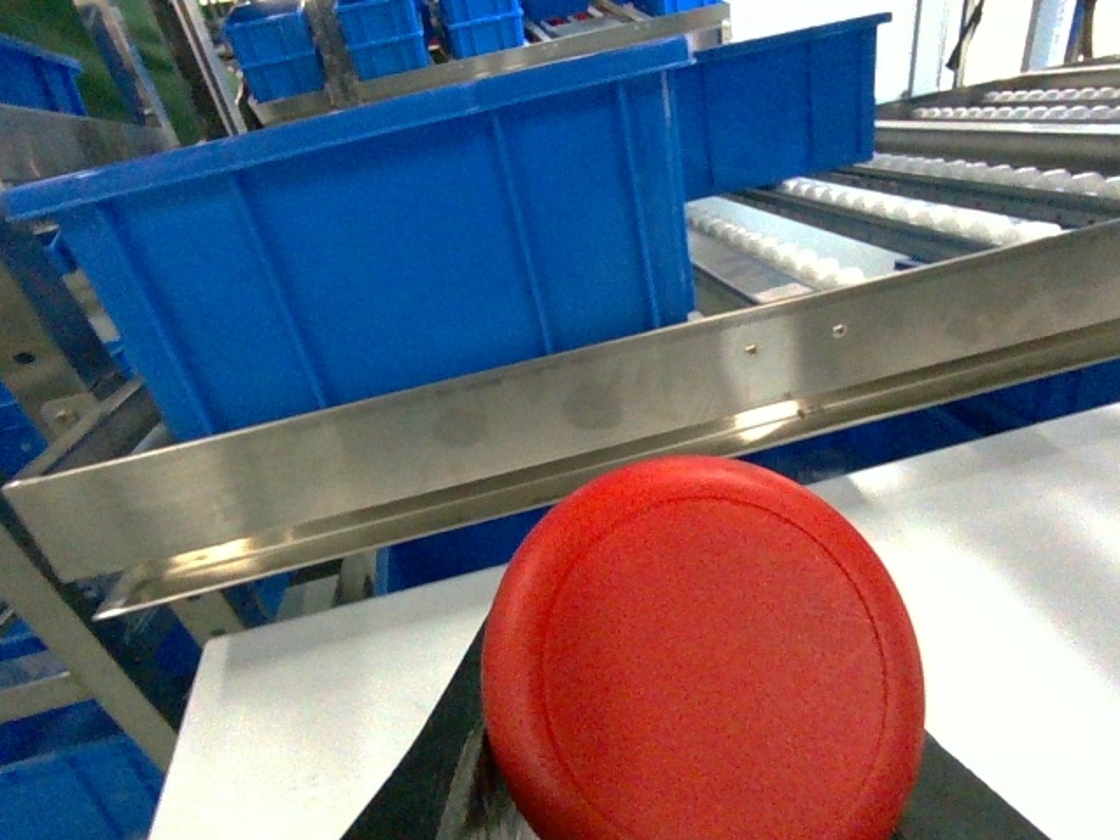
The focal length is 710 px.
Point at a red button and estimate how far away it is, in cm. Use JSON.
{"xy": [700, 650], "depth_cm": 6.3}
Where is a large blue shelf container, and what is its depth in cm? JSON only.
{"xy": [405, 245], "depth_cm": 38.1}
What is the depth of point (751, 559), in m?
0.065
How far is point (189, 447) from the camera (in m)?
0.396
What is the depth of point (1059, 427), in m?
0.573
